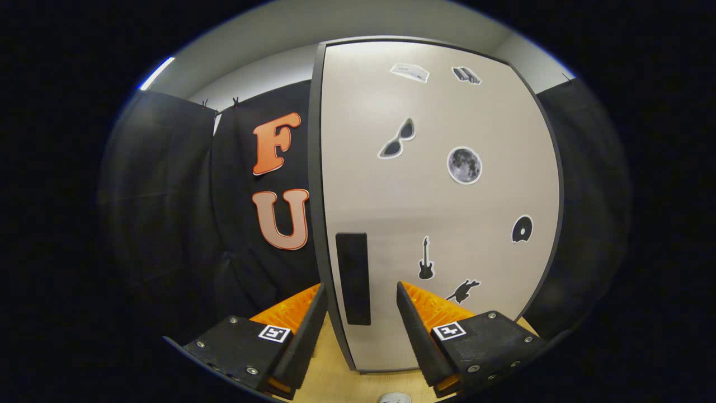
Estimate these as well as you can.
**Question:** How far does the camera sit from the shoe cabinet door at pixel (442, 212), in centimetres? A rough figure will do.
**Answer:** Around 18 centimetres.

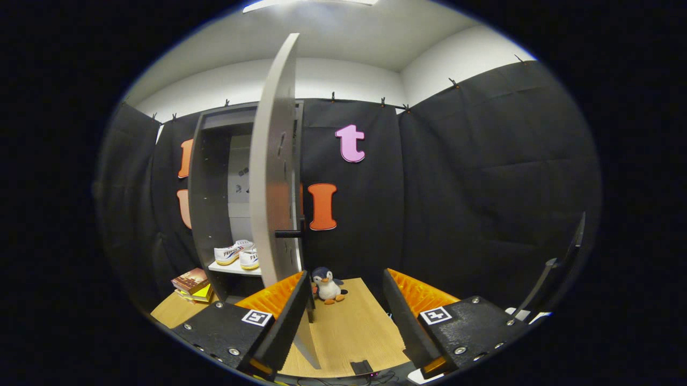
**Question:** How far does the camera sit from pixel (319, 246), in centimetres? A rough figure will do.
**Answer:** Around 101 centimetres.

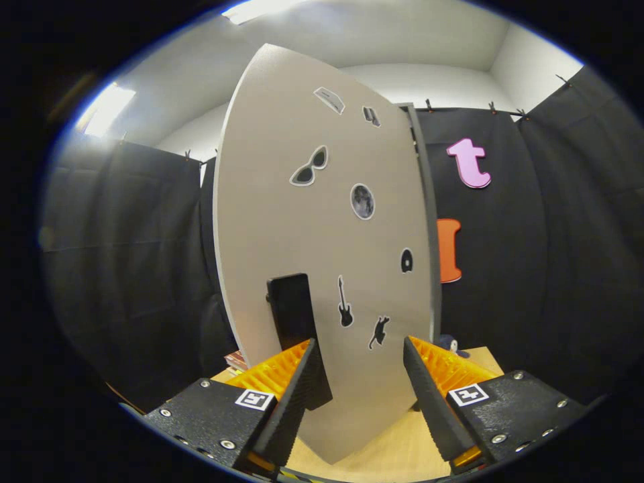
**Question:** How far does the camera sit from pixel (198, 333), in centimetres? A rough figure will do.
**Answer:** Around 97 centimetres.

